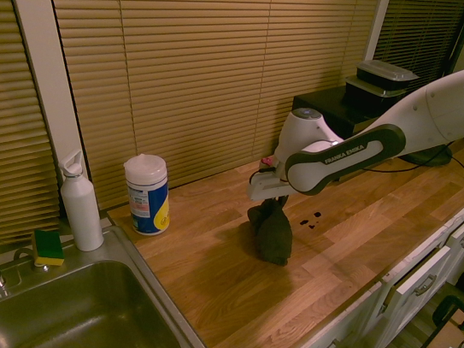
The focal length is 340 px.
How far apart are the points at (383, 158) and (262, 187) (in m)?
0.335
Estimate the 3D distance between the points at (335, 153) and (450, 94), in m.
0.209
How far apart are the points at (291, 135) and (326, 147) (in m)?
0.089
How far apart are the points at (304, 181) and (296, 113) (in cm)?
17.6
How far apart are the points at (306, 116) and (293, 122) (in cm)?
3.2
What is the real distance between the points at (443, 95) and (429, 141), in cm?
8.1
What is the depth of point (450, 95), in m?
0.548
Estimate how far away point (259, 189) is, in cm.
87.9
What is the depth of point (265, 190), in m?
0.892
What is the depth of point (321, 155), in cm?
68.1
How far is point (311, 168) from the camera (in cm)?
69.8
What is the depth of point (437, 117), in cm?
56.6
